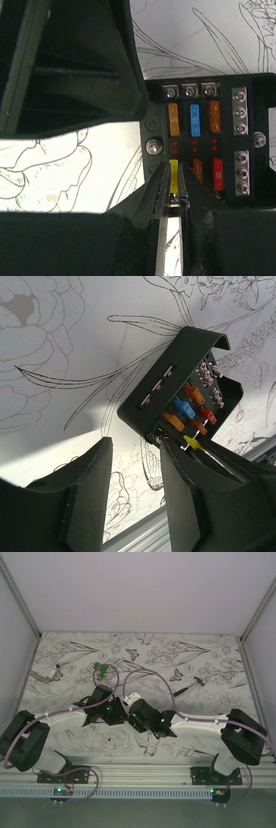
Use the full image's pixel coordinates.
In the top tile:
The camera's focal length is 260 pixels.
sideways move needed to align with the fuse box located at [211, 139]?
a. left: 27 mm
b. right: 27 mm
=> b.
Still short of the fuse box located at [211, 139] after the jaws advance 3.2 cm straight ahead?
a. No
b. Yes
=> a.
